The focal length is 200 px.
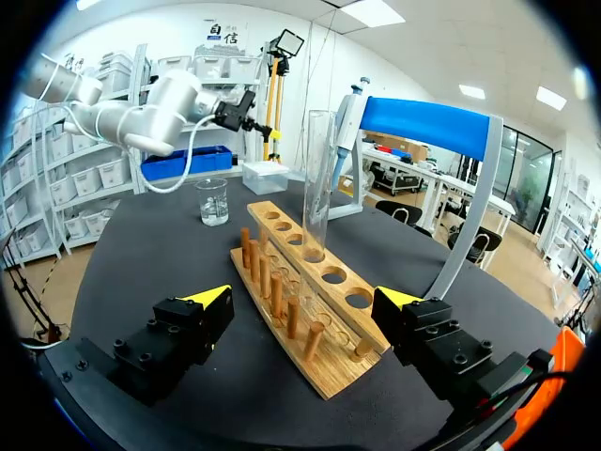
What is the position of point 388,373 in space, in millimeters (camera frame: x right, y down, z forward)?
(85, 156, 142)

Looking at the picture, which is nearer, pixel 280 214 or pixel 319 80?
pixel 280 214

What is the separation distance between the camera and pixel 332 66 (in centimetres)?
227.9

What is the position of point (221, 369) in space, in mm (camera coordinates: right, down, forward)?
(-80, 145, 137)

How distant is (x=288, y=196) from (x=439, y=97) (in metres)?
6.19

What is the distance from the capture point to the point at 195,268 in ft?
0.85

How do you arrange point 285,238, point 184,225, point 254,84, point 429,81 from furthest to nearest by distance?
point 429,81, point 254,84, point 184,225, point 285,238

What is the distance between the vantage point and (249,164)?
565mm

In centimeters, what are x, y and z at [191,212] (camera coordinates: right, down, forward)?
(-26.7, -1.5, 41.2)

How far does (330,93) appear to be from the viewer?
2.48 m

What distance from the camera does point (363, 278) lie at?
27.6 cm

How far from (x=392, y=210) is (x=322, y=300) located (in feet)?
3.41

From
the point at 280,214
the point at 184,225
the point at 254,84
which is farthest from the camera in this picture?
the point at 254,84

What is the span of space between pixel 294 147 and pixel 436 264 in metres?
2.54

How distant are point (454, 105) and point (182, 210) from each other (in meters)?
6.69

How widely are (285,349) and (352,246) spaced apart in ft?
0.75

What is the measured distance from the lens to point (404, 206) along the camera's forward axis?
108.5 cm

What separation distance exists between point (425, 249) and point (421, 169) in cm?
149.6

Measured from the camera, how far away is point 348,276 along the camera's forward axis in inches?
6.19

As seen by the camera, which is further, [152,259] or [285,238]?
[152,259]

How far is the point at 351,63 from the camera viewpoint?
7.879 feet

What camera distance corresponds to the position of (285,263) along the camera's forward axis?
27.3 centimetres
